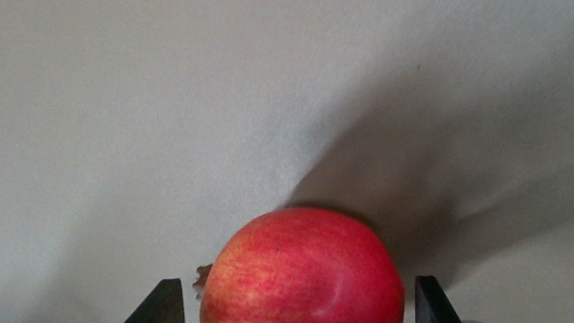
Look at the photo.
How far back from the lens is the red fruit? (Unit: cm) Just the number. 13
